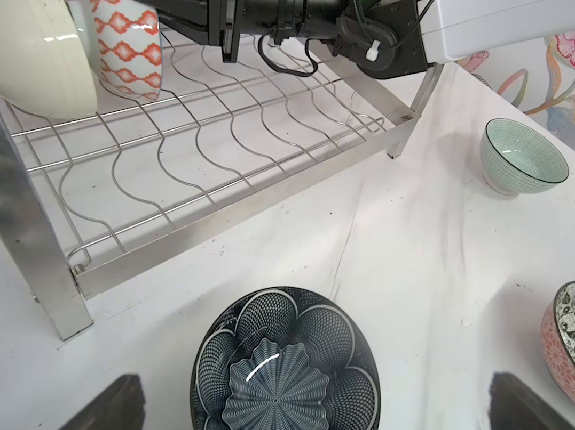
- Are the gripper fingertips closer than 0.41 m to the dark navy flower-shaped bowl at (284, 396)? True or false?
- true
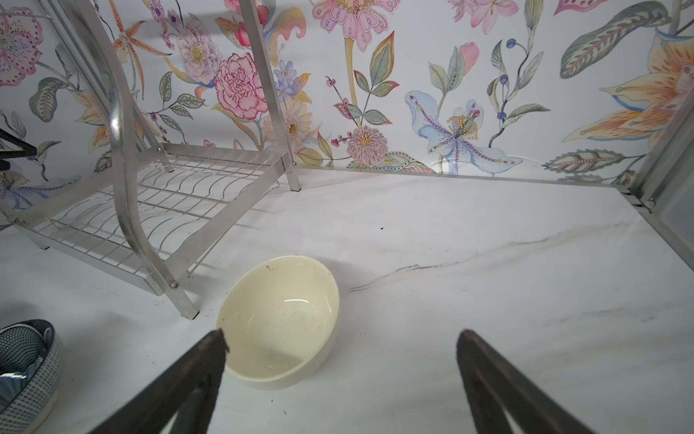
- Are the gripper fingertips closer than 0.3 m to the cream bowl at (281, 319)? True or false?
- true
